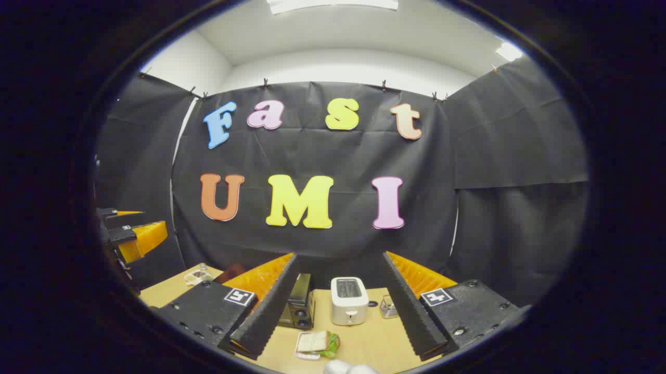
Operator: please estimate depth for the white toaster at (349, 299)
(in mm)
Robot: 435 mm
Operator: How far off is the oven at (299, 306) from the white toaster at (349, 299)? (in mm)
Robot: 170 mm
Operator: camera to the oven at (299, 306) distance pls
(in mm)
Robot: 361 mm
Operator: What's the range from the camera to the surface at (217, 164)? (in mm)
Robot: 821 mm
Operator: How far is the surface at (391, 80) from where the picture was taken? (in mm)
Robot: 941 mm
